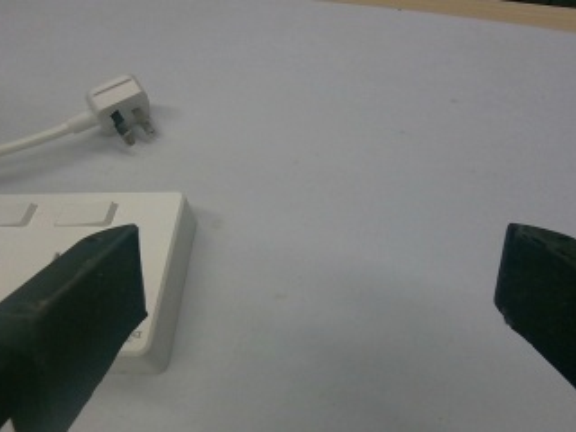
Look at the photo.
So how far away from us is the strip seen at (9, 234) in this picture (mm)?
192
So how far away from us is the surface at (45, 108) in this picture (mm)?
299
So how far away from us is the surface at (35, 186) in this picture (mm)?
246
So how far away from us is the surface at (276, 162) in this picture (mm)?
248
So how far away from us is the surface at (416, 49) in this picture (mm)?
320
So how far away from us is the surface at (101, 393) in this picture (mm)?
165
